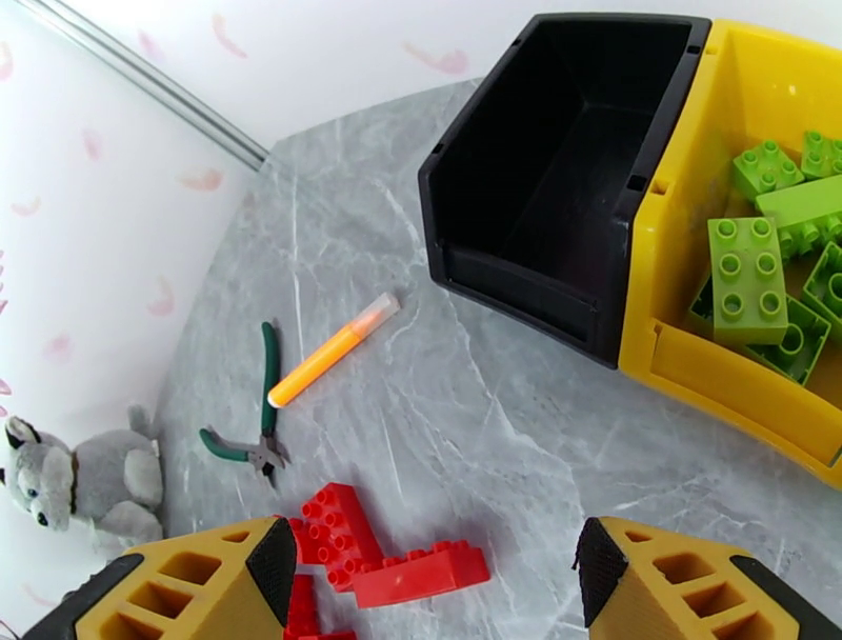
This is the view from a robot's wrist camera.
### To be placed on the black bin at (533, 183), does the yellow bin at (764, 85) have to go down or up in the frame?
down

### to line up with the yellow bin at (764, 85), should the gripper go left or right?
right

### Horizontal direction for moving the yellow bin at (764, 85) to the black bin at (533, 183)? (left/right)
left

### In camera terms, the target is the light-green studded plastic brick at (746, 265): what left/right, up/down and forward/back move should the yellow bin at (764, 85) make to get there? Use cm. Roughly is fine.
left by 5 cm, down by 10 cm and back by 1 cm

